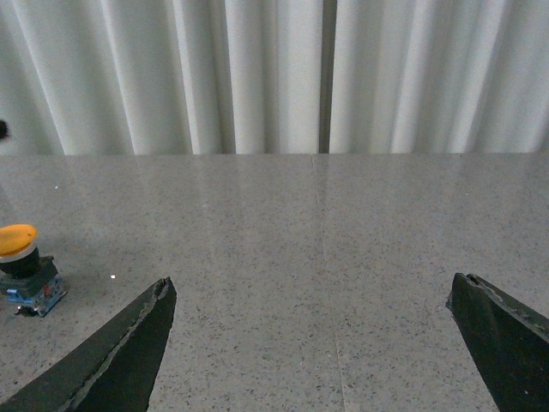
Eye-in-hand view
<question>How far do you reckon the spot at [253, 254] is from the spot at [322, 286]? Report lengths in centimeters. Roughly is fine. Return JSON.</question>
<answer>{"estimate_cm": 9}</answer>
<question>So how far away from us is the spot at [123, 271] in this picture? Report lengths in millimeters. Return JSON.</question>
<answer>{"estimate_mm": 350}</answer>
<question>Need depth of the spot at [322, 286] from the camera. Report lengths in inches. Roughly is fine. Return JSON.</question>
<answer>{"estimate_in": 13}</answer>
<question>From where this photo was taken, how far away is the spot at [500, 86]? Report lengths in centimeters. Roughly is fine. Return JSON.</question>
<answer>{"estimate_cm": 61}</answer>
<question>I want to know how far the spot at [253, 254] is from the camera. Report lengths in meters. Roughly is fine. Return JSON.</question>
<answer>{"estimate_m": 0.37}</answer>
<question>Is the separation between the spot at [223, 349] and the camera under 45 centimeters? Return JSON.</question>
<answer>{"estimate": true}</answer>
